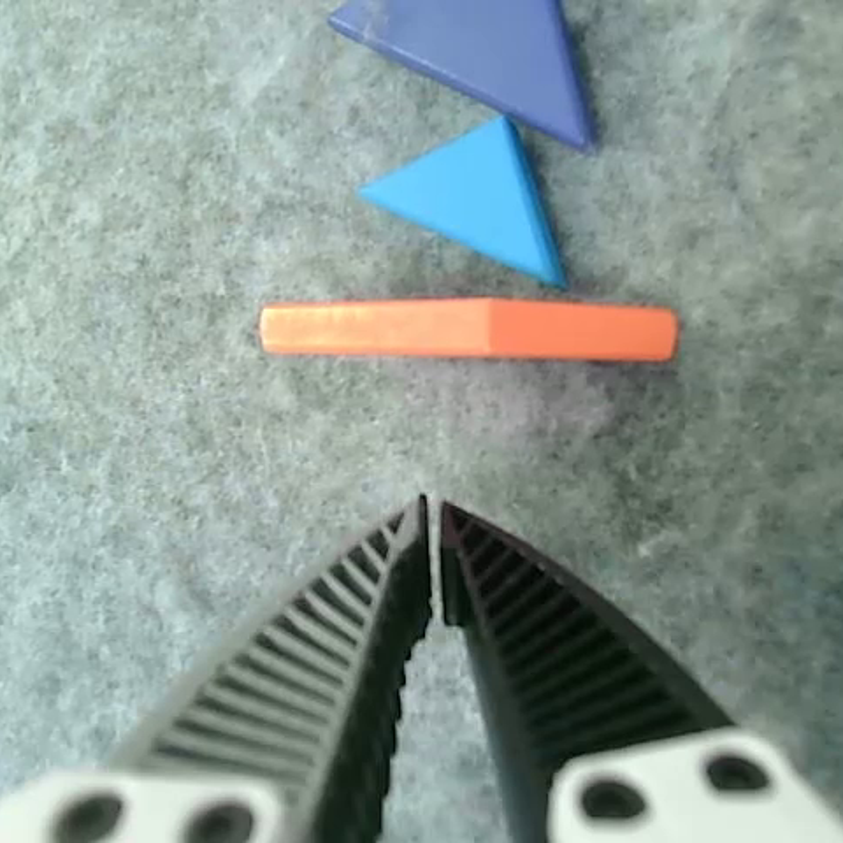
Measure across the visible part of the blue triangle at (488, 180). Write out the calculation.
Actual size: about 2.6 cm
Opposite edges: (460, 242), (513, 128)
Size in the image = sqrt((513 - 460)^2 + (242 - 128)^2) = 126 px
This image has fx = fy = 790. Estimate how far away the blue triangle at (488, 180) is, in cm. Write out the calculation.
Depth = focal length * actual size / size in the image = 790 * 2.6 / 126 = 16.3 cm
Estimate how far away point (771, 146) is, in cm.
15.3
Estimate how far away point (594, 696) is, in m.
0.092
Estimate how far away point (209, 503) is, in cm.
19.8
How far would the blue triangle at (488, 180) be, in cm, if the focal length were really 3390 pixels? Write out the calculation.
Depth = focal length * actual size / size in the image = 3390 * 2.6 / 126 = 70.0 cm
